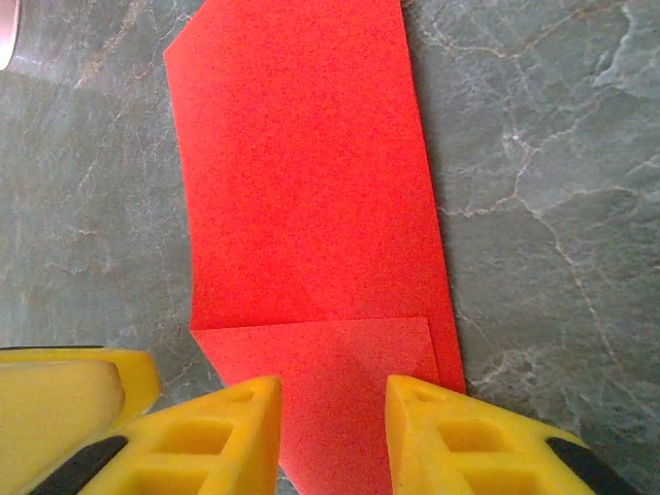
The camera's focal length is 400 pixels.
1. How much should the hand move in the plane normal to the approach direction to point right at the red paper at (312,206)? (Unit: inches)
left 0.2, then up 1.4
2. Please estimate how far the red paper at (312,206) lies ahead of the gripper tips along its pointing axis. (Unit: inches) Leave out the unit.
1.3
